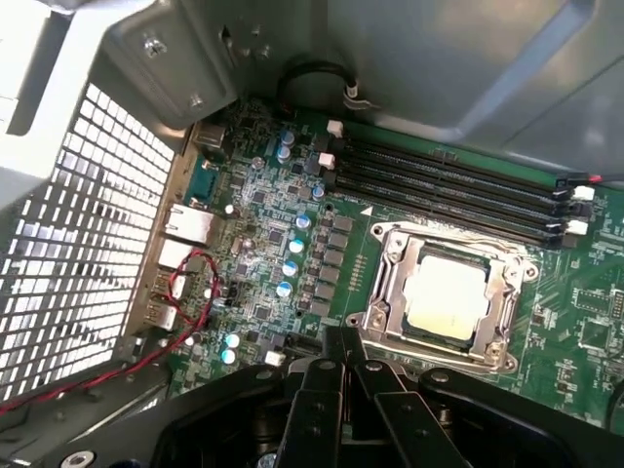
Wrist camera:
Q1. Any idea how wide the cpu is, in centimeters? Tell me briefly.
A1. The cpu has a width of 4.8 cm.

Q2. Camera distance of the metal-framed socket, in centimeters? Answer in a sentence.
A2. By my estimate, the metal-framed socket is 22.3 cm from the camera.

